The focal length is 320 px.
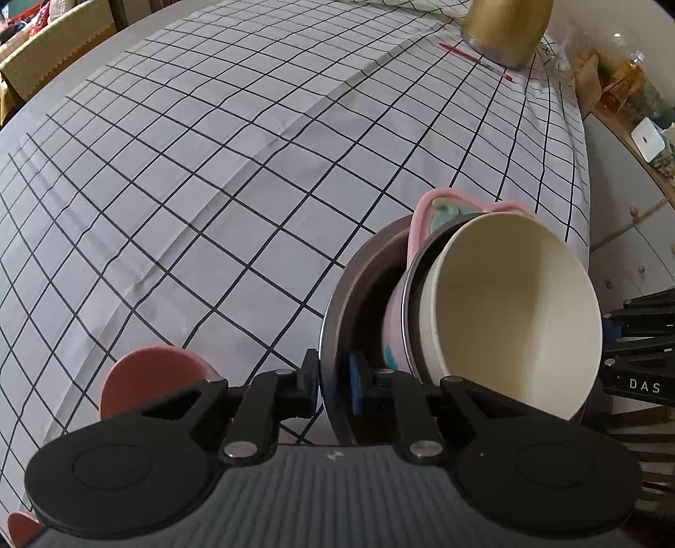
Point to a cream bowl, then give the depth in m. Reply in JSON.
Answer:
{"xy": [511, 312], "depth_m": 0.164}

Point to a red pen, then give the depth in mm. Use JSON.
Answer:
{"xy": [477, 61], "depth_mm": 388}

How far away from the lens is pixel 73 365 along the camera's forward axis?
6.79 inches

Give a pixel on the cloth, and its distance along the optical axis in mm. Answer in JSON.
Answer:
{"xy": [210, 168], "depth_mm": 245}

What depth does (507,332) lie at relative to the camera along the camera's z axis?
0.163 m

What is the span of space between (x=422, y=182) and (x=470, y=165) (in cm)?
7.0

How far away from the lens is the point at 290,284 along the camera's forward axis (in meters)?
0.219

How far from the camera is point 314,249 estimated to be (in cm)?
23.1

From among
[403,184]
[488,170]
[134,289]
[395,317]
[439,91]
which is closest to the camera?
[395,317]

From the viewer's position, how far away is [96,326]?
186 mm

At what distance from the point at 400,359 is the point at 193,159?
0.240 meters

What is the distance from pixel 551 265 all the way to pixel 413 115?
0.234 meters

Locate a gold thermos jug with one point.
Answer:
[501,30]

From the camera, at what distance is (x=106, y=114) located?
0.257 m

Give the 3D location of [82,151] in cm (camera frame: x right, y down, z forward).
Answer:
(-27.0, -13.8, 23.6)

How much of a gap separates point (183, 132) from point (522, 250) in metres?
0.298

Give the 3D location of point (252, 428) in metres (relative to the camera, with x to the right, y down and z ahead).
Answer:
(-0.019, 0.035, 0.067)

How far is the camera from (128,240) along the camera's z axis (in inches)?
8.38

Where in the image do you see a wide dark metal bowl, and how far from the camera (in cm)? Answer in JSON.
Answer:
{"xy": [337, 312], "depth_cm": 14.9}

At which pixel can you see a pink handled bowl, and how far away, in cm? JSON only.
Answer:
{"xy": [422, 219], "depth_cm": 15.8}

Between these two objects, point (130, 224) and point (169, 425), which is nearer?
point (169, 425)

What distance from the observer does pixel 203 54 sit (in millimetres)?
309

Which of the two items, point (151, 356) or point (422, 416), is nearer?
point (422, 416)
